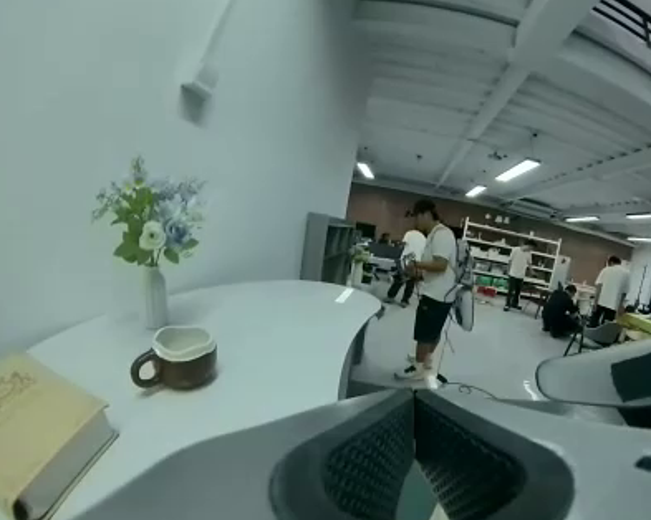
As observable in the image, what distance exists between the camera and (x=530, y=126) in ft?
6.348

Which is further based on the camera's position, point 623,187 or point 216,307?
point 623,187

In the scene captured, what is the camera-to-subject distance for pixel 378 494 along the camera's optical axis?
0.070 meters

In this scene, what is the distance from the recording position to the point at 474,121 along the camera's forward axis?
226.4 cm

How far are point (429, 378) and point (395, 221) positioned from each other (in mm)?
3093

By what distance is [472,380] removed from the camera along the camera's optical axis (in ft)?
5.615

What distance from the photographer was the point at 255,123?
0.870m

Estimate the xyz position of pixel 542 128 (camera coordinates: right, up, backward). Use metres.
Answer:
(2.210, 1.524, -1.861)

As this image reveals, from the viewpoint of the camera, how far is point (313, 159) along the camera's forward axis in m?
1.411

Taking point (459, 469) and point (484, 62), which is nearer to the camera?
point (459, 469)

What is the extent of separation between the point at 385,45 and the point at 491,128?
160.1 cm

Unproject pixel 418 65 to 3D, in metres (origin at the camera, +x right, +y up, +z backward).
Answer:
(0.678, 1.715, -1.773)

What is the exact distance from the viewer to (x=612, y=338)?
1.455 m

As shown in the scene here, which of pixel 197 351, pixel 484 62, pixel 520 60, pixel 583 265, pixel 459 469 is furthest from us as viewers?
pixel 583 265

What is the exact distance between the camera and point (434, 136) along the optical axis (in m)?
3.034

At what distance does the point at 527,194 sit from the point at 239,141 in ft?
14.485

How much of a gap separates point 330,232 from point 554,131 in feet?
8.791

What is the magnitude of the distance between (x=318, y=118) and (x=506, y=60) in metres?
1.521

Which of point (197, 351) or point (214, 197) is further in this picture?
point (214, 197)

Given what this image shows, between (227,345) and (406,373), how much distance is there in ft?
5.893

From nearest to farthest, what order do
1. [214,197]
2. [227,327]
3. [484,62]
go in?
[227,327]
[214,197]
[484,62]

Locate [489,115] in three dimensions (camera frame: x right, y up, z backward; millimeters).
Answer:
(1494, 1484, -1907)

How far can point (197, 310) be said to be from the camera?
628 mm
